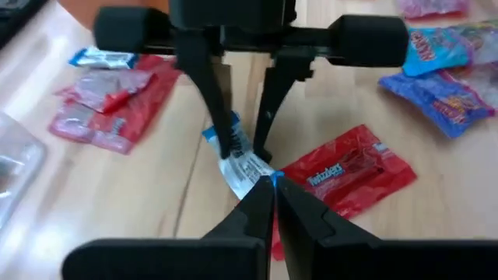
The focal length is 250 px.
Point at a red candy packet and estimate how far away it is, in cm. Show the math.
Position in the image: (352, 172)
Edges: (330, 141), (369, 207)
Size in the image = sqrt((369 - 330)**2 + (207 - 141)**2) = 77 px
Physical size ~ 5.2 cm
Distance from the camera = focal length * physical size / size in the image = 250 * 5.2 / 77 = 16.9 cm
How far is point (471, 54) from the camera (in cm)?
19.5
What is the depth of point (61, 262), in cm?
18.3
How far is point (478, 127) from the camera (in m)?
0.178
